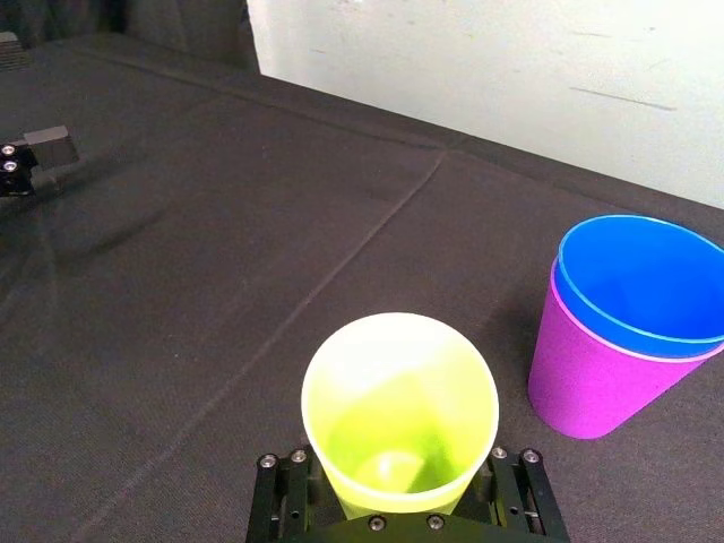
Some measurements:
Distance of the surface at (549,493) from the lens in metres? 0.142 m.
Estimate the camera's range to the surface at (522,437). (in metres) 0.213 m.
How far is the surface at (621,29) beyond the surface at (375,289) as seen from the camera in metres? 0.223 m.
